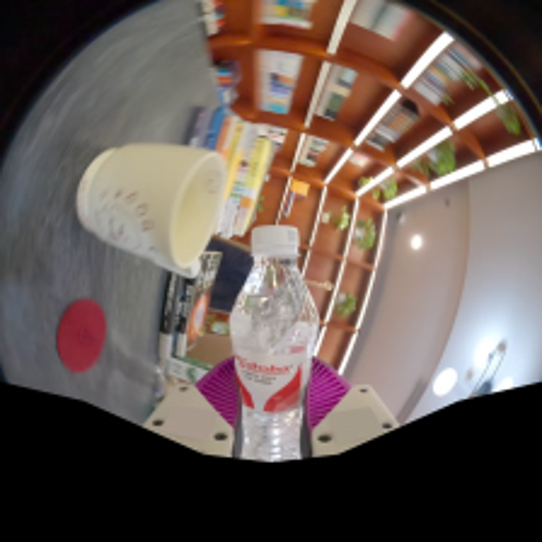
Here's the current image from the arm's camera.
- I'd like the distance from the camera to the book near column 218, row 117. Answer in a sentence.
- It's 0.249 meters away.
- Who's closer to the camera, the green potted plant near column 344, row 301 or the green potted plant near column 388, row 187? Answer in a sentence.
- The nearer one is the green potted plant near column 388, row 187.
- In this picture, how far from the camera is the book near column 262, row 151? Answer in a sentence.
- Its depth is about 0.343 meters.
